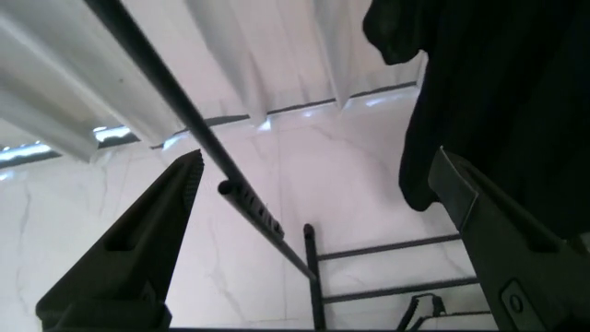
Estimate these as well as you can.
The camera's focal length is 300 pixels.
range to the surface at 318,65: 128.7 centimeters.
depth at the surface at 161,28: 107.7 centimeters.
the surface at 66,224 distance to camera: 142.6 centimeters.
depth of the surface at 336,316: 98.9 centimeters.
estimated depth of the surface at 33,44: 101.1 centimeters.
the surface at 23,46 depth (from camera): 107.1 centimeters.
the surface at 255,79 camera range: 132.0 centimeters.
